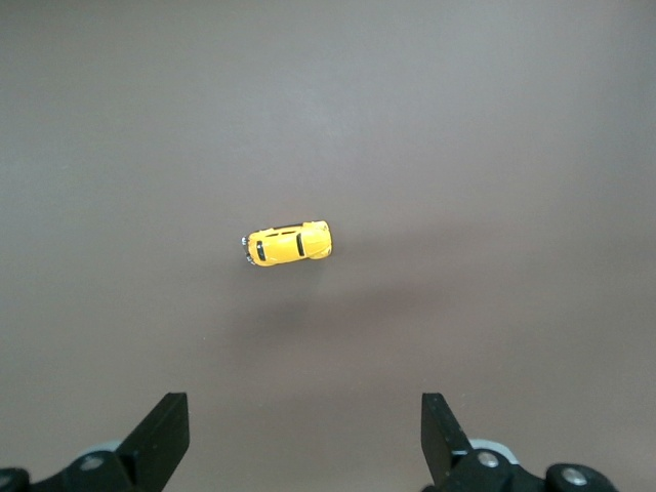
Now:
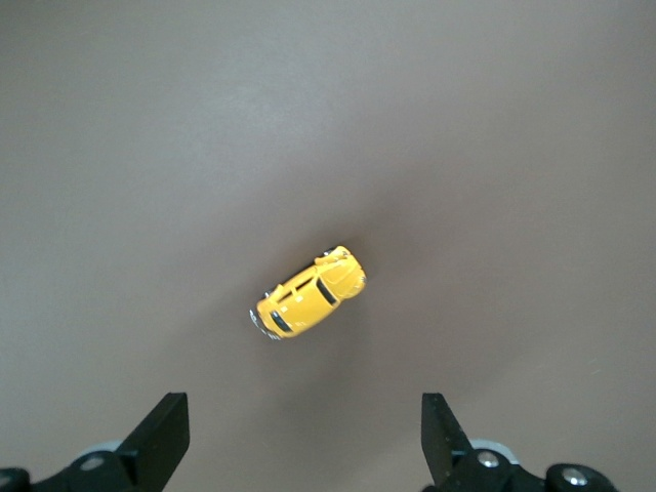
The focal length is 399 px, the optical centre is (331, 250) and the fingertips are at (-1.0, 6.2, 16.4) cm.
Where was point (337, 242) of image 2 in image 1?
[323, 218]
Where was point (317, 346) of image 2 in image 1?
[277, 284]
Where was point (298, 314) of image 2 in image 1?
[275, 251]
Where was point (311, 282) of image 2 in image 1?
[294, 234]
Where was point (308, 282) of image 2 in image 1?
[291, 232]
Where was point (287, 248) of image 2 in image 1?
[288, 206]
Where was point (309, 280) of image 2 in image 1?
[292, 232]
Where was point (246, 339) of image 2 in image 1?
[230, 256]
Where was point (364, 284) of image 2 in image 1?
[328, 254]
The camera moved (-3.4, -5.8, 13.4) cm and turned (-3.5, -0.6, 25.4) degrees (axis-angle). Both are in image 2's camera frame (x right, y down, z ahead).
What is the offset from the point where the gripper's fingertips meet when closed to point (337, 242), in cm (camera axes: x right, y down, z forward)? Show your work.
Same point in image 1: (323, 218)
Lens distortion: small
Without the rotation = (323, 218) rotated by (3.5, 0.6, -25.4) degrees = (309, 200)
Shift in y = 200 - 242 = -42 px
Pixels from centre = 200 - 250 = -50 px
Depth = (focal length * move down - pixels from centre * move ahead) / shift = (399 * (-5.8) - (-50) * 13.4) / (-42) = (-2314.2 - (-670)) / (-42) = -1644.2 / (-42) = 39.1 cm
Right of the camera = (x - centre x) * depth / focal length = (337 - 331) * 39.1 / 399 = 0.6 cm
Down from the camera = (y - centre y) * depth / focal length = (242 - 250) * 39.1 / 399 = -0.8 cm
From the fingertips = (right, down, depth) - fingertips = (0.6, -0.8, 39.1) - (-1.0, 6.2, 16.4) = (1.6, -7.0, 22.7) cm
Between the fingers? no
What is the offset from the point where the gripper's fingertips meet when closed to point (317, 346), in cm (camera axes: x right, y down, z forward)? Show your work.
Same point in image 1: (277, 284)
Lens distortion: small
Without the rotation = (277, 284) rotated by (3.5, 0.6, -25.4) degrees = (296, 279)
Shift in y = 279 - 346 = -67 px
Pixels from centre = 279 - 250 = 29 px
Depth = (focal length * move down - pixels from centre * move ahead) / shift = (399 * (-5.8) - 29 * 13.4) / (-67) = (-2314.2 - 388.6) / (-67) = -2702.8 / (-67) = 40.3 cm
Right of the camera = (x - centre x) * depth / focal length = (317 - 331) * 40.3 / 399 = -1.4 cm
Down from the camera = (y - centre y) * depth / focal length = (346 - 250) * 40.3 / 399 = 9.7 cm
From the fingertips = (right, down, depth) - fingertips = (-1.4, 9.7, 40.3) - (-1.0, 6.2, 16.4) = (-0.4, 3.5, 23.9) cm
Between the fingers? no
